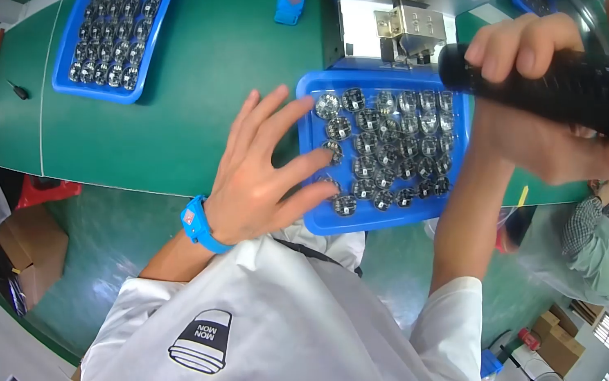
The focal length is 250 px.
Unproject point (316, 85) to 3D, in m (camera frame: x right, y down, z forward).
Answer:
(0.012, -0.103, 0.234)

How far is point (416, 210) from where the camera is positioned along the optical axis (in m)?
0.293

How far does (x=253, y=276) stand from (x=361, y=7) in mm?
305

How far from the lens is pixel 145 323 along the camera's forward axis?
0.183 m

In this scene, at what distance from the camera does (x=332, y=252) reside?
0.448m

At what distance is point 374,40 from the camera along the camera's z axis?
17.2 cm

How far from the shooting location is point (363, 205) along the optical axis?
11.14 inches

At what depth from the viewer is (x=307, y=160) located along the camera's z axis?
0.675 feet

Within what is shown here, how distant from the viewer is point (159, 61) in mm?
217

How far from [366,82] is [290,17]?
0.108 m

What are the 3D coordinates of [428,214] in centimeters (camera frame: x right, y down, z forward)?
(16.1, 3.4, 29.9)

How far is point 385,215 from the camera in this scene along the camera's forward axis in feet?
0.949

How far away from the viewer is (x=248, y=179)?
198 millimetres

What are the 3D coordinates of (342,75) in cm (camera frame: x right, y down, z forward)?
(3.9, -11.5, 23.2)

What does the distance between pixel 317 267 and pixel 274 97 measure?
258mm

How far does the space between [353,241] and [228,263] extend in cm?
27.7
